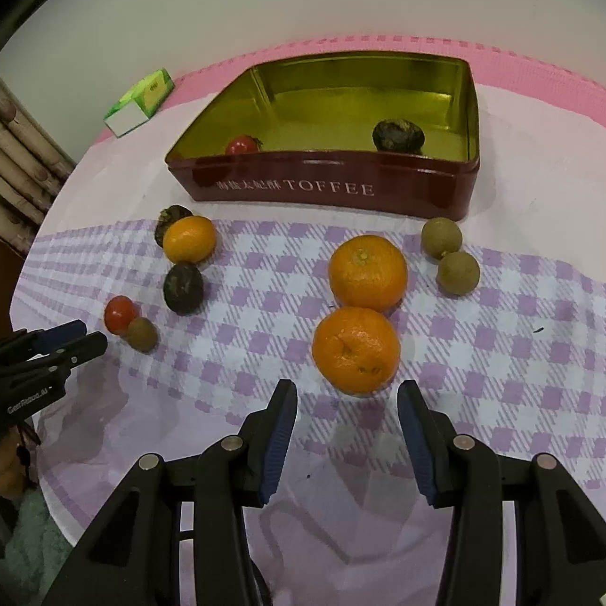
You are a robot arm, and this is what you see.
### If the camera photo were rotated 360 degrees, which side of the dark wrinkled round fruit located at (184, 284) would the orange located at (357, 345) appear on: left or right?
right

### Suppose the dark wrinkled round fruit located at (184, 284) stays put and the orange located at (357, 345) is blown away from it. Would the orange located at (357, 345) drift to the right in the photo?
yes

